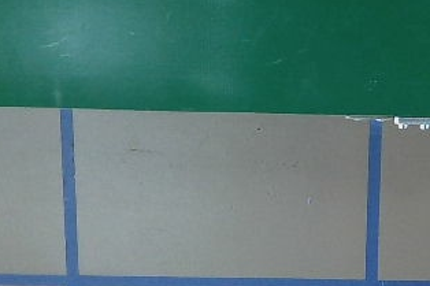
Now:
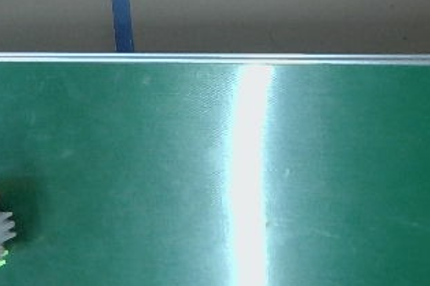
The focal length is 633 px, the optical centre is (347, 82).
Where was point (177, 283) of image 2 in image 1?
[107, 30]
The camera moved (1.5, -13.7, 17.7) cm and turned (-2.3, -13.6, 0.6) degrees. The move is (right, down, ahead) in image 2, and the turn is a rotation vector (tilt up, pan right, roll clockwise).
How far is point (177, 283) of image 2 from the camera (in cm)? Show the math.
Same point in image 1: (107, 30)
Lens distortion: small
Corrected for the turn = (107, 30) rotated by (2.3, 13.6, -0.6) degrees = (266, 10)
Parallax in y = 10 − 283 = -273 px
Pixels from centre = 10 − 82 = -72 px
Depth = (focal length × move down − pixels from centre × move ahead) ÷ parallax = (633 × (-13.7) − (-72) × 17.7) ÷ (-273) = (-8672.1 − (-1274.4)) ÷ (-273) = -7397.7 ÷ (-273) = 27.1 cm
